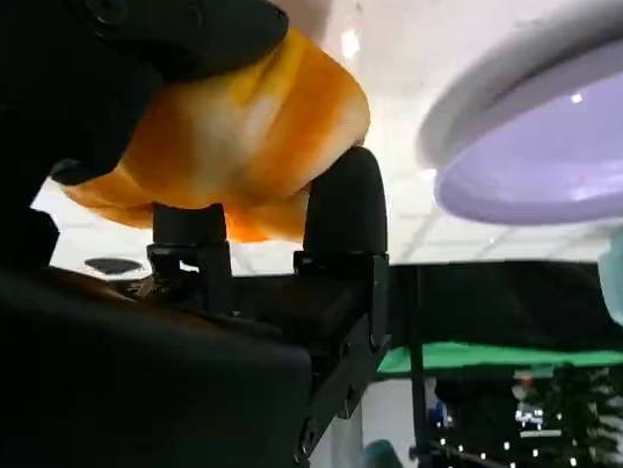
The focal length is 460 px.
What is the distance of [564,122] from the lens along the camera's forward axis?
23.1 cm

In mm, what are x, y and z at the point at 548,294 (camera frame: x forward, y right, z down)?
(825, 436, 111)

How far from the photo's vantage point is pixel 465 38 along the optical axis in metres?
0.168

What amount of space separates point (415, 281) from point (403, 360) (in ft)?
0.506

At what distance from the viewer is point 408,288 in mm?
826

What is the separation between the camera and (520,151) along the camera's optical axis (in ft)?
0.846

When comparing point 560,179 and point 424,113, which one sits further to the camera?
point 560,179

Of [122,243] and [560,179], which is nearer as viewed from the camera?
[560,179]

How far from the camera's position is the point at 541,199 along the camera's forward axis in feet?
0.998

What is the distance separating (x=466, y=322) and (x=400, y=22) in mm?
734

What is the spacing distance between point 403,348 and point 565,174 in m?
0.578

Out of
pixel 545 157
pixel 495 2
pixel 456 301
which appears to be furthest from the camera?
pixel 456 301

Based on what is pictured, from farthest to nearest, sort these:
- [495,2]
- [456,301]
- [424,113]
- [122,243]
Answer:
[456,301] → [122,243] → [424,113] → [495,2]

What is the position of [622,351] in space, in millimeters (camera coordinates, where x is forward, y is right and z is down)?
(837, 586, 222)

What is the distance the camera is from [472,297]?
816 mm

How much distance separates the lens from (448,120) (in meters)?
0.223

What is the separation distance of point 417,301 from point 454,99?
64.9cm

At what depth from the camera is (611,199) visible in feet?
0.972

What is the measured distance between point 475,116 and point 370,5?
77 mm

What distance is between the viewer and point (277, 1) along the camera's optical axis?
150mm

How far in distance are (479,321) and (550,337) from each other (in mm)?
138

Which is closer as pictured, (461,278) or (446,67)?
(446,67)

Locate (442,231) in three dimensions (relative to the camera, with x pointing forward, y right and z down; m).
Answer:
(0.407, 0.118, -0.002)
